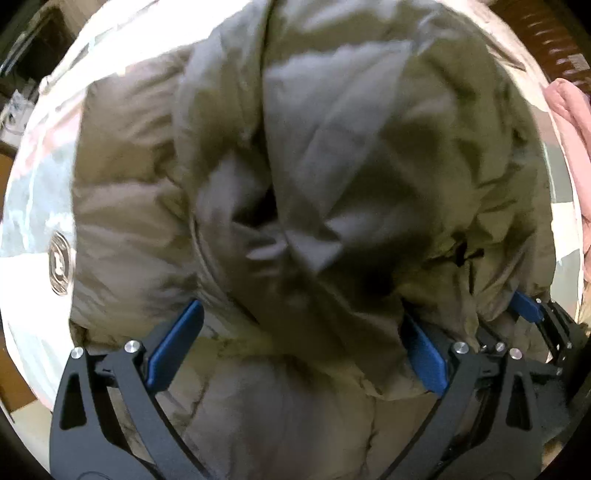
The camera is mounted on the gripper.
* **the spot at pixel column 194, row 402 camera depth:** 12.3 cm.
* **distance camera to the spot at pixel column 142, row 115:** 11.3 cm.
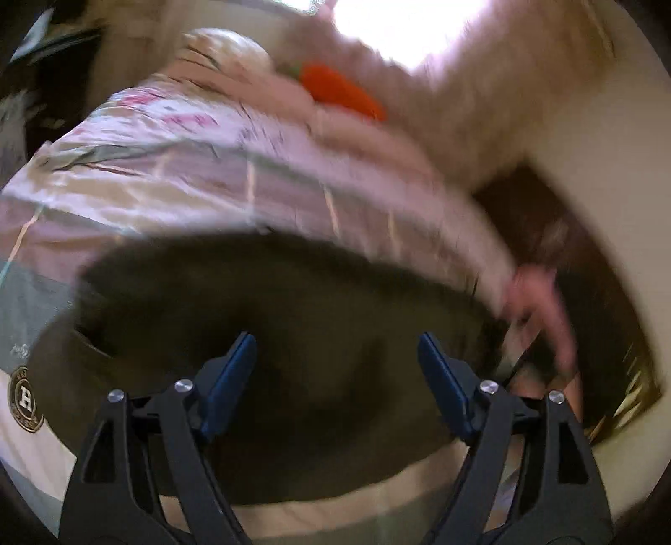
* **the spot at pixel column 336, row 74 camera depth:** 101.1 cm.
* **distance camera to the spot at pixel column 376, row 118:** 113.3 cm.
